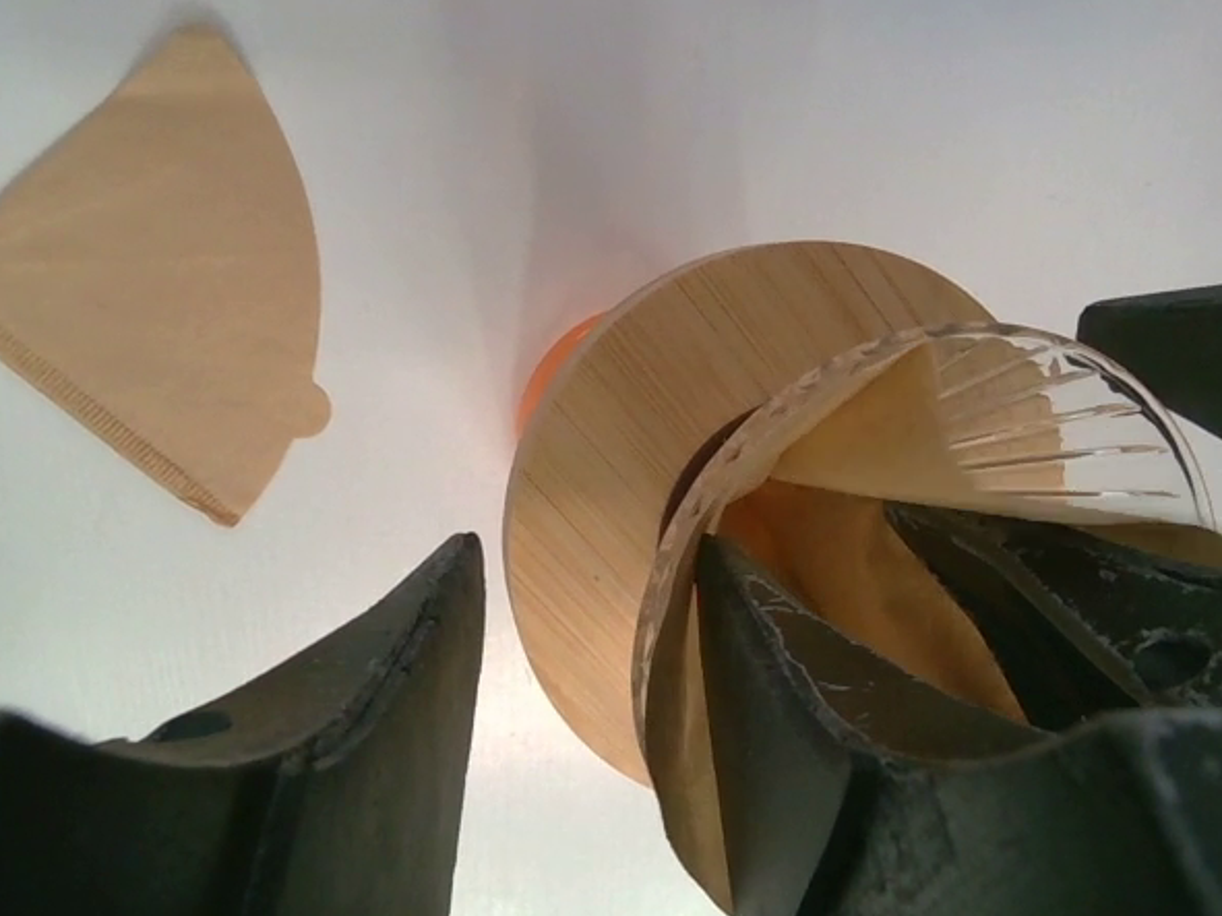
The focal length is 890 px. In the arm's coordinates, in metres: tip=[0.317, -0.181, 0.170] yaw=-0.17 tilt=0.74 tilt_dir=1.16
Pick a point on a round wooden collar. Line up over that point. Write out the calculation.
Round wooden collar: pixel (759, 309)
Where the gripper would land: (566, 521)
Gap right in the image ≈ 0.037 m
Gap up in the image ≈ 0.040 m
Image right, in the arm's axes = (cos(yaw), sin(yaw)) = (cos(-0.17), sin(-0.17)) = (0.986, -0.169)
Image up, in the arm's axes = (-sin(yaw), cos(yaw)) = (0.169, 0.986)
Move = gap right * image right + gap up * image up = 0.037 * (0.986, -0.169) + 0.040 * (0.169, 0.986) = (0.043, 0.033) m
New position = tip + move = (0.317, -0.181) + (0.043, 0.033) = (0.360, -0.148) m
Length of the move = sqrt(0.043^2 + 0.033^2) = 0.054 m
Lined up to begin with (within 0.02 m)? 0.054 >= 0.02, so no
